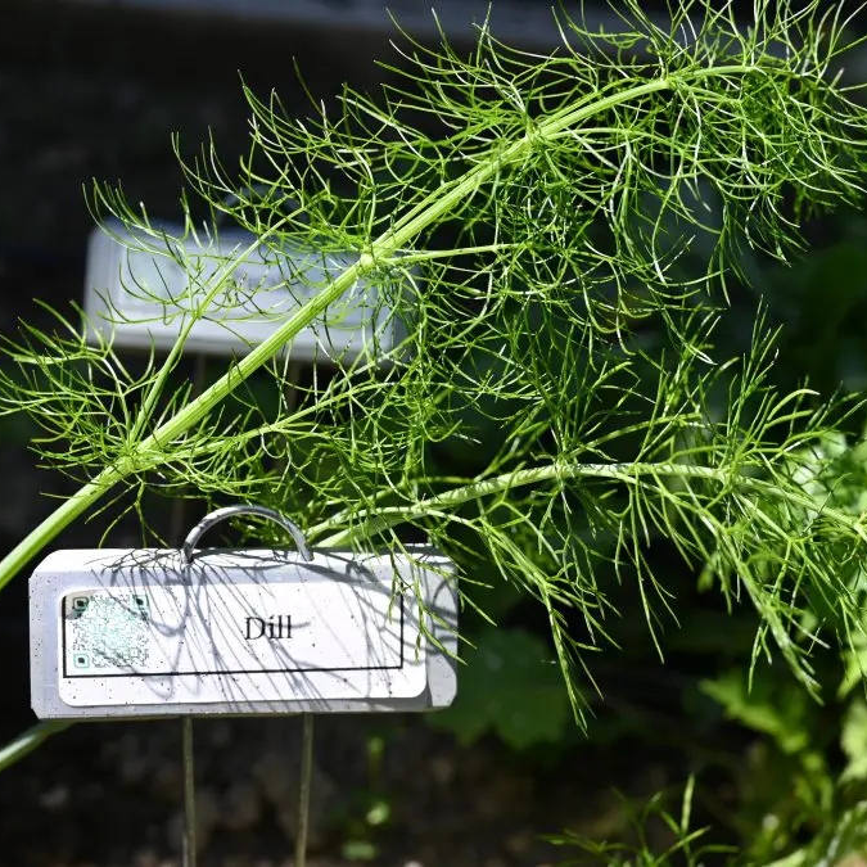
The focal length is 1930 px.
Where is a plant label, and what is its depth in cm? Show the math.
Position in the image: (240, 635)
Edge pixels: (32, 635), (452, 630)
Span in the image = √((452 - 32)² + (635 - 630)²) = 420 px
True span ≈ 8.5 cm
Depth = focal length × true span / span in the image = 1930 × 8.5 / 420 = 39.1 cm
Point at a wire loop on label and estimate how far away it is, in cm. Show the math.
Position in the image: (234, 514)
Edge pixels: (186, 534), (297, 527)
Span in the image = √((297 - 186)² + (534 - 527)²) = 111 px
True span ≈ 2.2 cm
Depth = focal length × true span / span in the image = 1930 × 2.2 / 111 = 38.3 cm
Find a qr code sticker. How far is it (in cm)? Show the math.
Position in the image: (108, 631)
Edge pixels: (67, 635), (150, 630)
Span in the image = √((150 - 67)² + (635 - 630)²) = 83 px
True span ≈ 1.7 cm
Depth = focal length × true span / span in the image = 1930 × 1.7 / 83 = 39.5 cm
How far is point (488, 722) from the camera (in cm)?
59.4
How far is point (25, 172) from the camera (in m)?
0.789
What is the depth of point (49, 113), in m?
0.810
